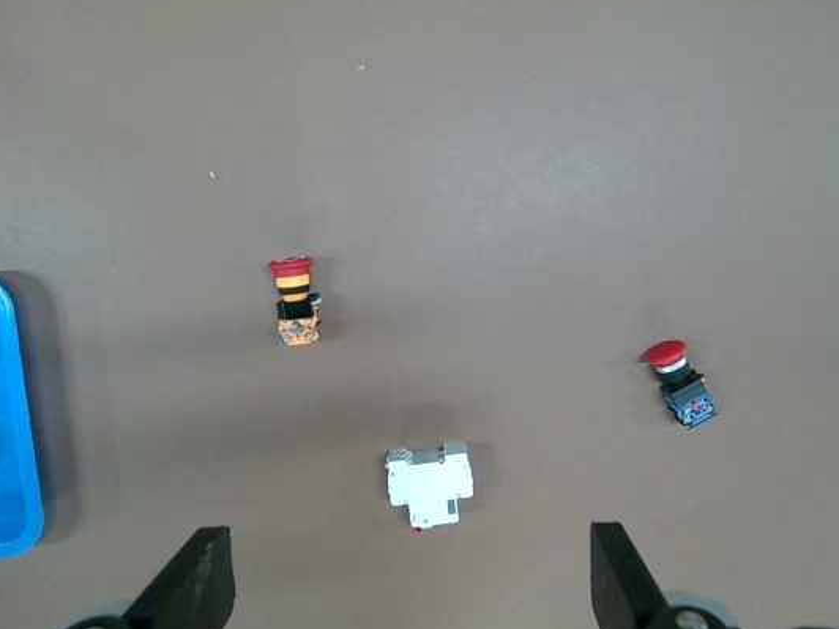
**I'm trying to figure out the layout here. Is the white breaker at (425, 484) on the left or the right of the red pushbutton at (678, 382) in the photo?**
Left.

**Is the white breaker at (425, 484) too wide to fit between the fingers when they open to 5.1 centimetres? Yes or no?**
Yes.

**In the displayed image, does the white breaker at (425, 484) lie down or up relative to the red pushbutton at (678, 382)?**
Down.

